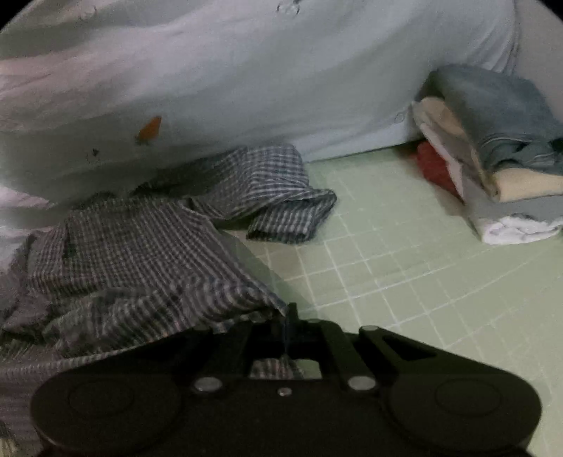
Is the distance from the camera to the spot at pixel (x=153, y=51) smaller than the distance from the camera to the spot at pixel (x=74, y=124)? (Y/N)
Y
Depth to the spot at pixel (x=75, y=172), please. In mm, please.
362
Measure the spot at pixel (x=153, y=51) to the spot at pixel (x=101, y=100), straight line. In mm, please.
107
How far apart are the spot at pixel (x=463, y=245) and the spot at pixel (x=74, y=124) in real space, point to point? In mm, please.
575
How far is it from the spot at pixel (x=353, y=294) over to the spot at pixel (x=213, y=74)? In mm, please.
332
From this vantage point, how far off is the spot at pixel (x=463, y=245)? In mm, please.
260
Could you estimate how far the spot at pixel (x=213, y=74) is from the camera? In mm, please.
295
